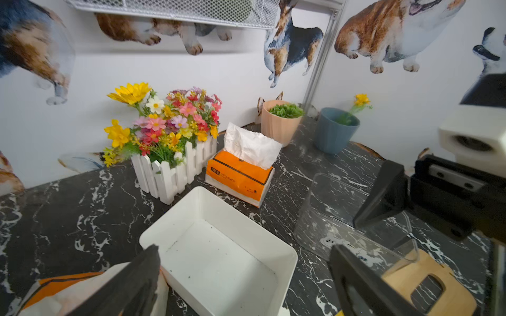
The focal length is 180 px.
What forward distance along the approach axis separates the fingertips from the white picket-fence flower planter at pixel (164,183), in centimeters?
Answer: 23.9 centimeters.
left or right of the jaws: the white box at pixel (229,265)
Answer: Left.
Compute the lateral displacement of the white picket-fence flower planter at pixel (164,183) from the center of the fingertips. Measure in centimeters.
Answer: Left by 17.2 centimeters.
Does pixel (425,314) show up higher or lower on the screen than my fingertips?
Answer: Lower.
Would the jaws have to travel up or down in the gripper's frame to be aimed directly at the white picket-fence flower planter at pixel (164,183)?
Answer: Down.
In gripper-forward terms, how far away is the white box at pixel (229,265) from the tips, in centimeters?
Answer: 14.6 centimeters.
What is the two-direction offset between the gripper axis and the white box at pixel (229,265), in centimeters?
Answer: Left by 3.4 centimeters; down by 23.6 centimeters.
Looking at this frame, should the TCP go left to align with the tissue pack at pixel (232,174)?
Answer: Yes.
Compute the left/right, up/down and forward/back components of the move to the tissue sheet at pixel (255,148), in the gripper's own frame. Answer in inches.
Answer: Right by 0.8 inches; down by 3.7 inches; forward by 12.9 inches.
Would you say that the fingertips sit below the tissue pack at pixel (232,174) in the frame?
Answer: Yes.
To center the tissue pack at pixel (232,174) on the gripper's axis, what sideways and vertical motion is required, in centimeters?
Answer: Left by 3.4 centimeters; down by 14.2 centimeters.
